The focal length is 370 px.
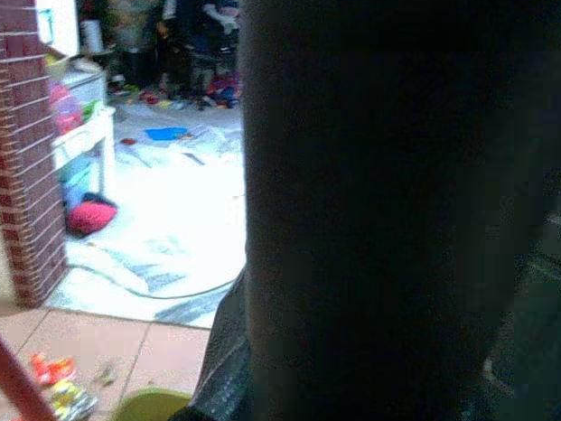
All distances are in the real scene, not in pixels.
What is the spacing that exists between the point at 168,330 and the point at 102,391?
22.5 cm

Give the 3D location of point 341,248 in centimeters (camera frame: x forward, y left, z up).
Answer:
(6.1, -1.0, -0.6)

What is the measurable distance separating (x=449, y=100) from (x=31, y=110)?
1.021 m

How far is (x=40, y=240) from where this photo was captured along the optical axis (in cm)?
97.0

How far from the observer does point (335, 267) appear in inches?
2.48

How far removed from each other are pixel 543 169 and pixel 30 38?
3.403 feet

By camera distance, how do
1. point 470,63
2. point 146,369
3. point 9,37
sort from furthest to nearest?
point 146,369 > point 9,37 > point 470,63

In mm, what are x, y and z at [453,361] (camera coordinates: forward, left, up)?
(68, -32, -28)

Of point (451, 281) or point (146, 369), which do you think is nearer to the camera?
point (451, 281)

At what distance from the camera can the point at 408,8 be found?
54 mm

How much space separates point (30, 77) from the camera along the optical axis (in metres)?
0.833

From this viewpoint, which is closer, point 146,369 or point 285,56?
point 285,56

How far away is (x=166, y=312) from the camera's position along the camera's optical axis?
3.644 ft

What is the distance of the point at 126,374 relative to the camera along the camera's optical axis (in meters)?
0.910

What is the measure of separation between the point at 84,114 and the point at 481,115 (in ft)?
4.818

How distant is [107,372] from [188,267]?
1.481ft

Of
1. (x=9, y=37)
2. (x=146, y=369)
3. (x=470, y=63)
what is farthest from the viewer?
(x=146, y=369)

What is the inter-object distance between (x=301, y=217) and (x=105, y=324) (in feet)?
3.692

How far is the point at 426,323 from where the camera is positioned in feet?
0.210

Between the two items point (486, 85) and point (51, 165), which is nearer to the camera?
point (486, 85)

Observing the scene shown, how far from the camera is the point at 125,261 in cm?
126.5

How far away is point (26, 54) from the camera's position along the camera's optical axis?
2.665ft

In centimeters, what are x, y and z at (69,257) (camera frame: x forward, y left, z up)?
(123.1, 70.8, -15.6)
